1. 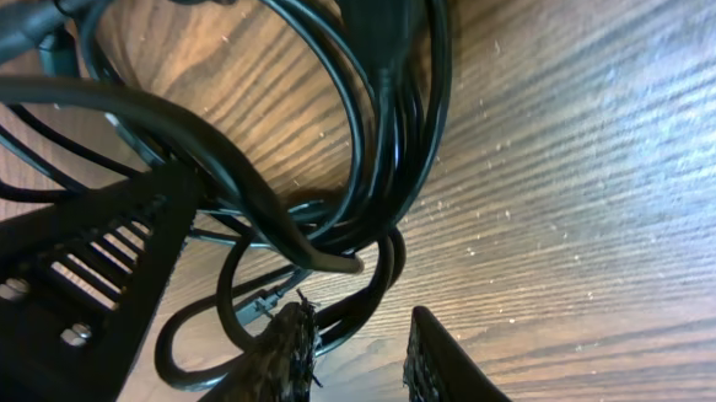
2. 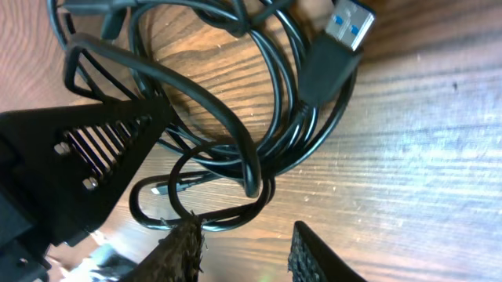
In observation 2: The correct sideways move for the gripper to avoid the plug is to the left.
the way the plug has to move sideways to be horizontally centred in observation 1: right.
